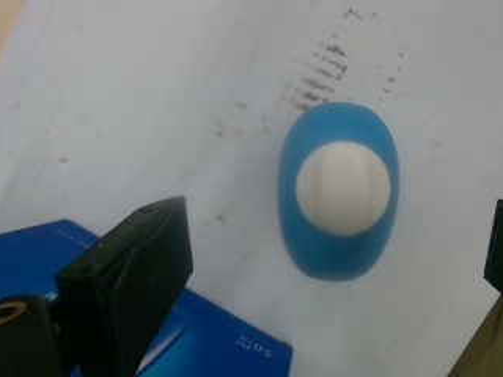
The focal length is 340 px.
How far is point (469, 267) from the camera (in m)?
0.307
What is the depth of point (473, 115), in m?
0.295
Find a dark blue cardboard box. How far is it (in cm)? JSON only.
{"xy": [208, 336], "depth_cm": 27.1}
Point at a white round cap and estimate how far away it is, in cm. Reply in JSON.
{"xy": [340, 192], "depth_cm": 11.1}
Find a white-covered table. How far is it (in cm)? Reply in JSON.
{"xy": [129, 102], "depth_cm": 30.6}
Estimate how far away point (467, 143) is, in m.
0.297
